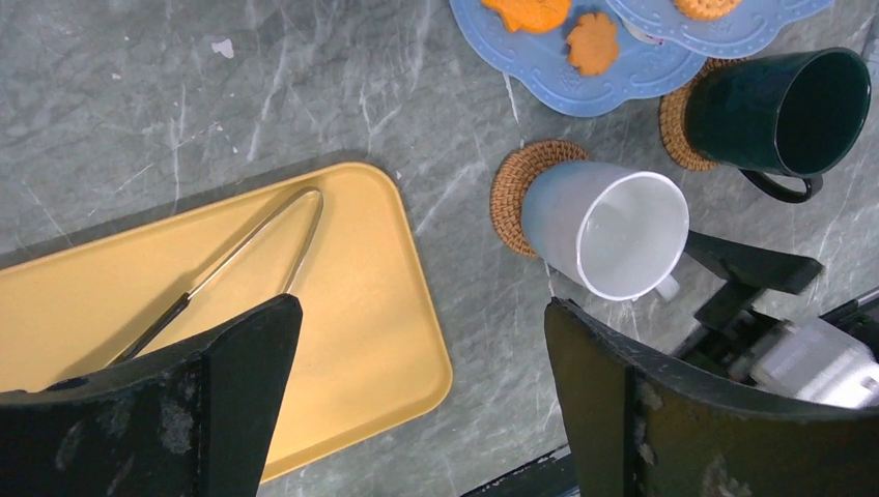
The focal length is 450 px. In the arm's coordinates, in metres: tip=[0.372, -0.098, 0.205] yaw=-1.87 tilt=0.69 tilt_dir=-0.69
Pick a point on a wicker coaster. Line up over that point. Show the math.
Wicker coaster: pixel (532, 159)
Where the gripper would land: (352, 211)
Gap right in the picture ≈ 0.142 m
Gap up in the picture ≈ 0.036 m
Picture right, in the arm's axes = (cos(yaw), sin(yaw)) = (cos(-1.87), sin(-1.87)) = (-0.295, -0.956)
Picture up, in the arm's axes = (-sin(yaw), cos(yaw)) = (0.956, -0.295)
Move = gap right × picture right + gap up × picture up = 0.142 × (-0.295, -0.956) + 0.036 × (0.956, -0.295) = (-0.007, -0.146) m
Goal = tip + move = (0.372, -0.098) + (-0.007, -0.146) = (0.365, -0.244) m
Distance to move = √((-0.007)² + (-0.146)²) = 0.146 m
Already lined up (within 0.02 m)? 0.146 ≥ 0.02, so no
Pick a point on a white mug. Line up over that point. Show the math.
White mug: pixel (605, 214)
Where the gripper would land: (352, 211)
Gap right in the picture ≈ 0.196 m
Gap up in the picture ≈ -0.005 m
Picture right, in the arm's axes = (cos(yaw), sin(yaw)) = (cos(-1.87), sin(-1.87)) = (-0.295, -0.956)
Picture up, in the arm's axes = (-sin(yaw), cos(yaw)) = (0.956, -0.295)
Move = gap right × picture right + gap up × picture up = 0.196 × (-0.295, -0.956) + (-0.005) × (0.956, -0.295) = (-0.063, -0.186) m
Goal = tip + move = (0.372, -0.098) + (-0.063, -0.186) = (0.309, -0.284) m
Distance to move = √((-0.063)² + (-0.186)²) = 0.196 m
Already lined up (within 0.02 m)? 0.196 ≥ 0.02, so no
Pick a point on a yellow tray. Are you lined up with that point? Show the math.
Yellow tray: pixel (83, 297)
Where the gripper would land: (352, 211)
Gap right in the picture ≈ -0.176 m
Gap up in the picture ≈ -0.050 m
Picture right, in the arm's axes = (cos(yaw), sin(yaw)) = (cos(-1.87), sin(-1.87)) = (-0.295, -0.956)
Picture up, in the arm's axes = (-sin(yaw), cos(yaw)) = (0.956, -0.295)
Move = gap right × picture right + gap up × picture up = -0.176 × (-0.295, -0.956) + (-0.050) × (0.956, -0.295) = (0.004, 0.183) m
Goal = tip + move = (0.372, -0.098) + (0.004, 0.183) = (0.376, 0.085) m
Distance to move = √(0.004² + 0.183²) = 0.183 m
Lined up (within 0.02 m)? 0.183 ≥ 0.02, so no
